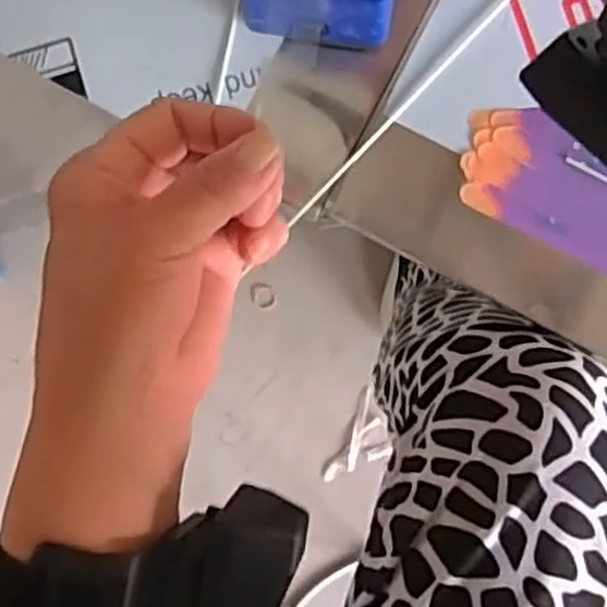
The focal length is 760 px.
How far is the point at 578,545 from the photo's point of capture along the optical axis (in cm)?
34.0

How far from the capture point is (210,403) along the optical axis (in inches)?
32.88

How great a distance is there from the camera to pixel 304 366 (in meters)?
0.848

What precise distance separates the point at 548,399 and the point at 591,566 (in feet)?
0.226

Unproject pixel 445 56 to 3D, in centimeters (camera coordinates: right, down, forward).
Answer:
(7.2, -12.5, 36.8)

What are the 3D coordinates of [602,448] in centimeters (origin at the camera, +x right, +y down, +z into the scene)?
(13.1, 6.1, 34.6)

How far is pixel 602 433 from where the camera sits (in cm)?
34.8

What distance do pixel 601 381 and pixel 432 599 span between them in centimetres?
12.1

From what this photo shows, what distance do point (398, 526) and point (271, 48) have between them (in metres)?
0.237

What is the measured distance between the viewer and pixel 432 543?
0.352 meters

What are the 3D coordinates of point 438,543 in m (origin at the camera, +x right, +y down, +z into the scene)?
(0.059, 0.100, 0.351)

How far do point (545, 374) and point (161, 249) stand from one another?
0.196 meters

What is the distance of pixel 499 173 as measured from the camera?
0.370m

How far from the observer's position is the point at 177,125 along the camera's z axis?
0.268 metres

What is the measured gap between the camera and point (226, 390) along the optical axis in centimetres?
83.9

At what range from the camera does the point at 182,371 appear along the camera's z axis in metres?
0.264
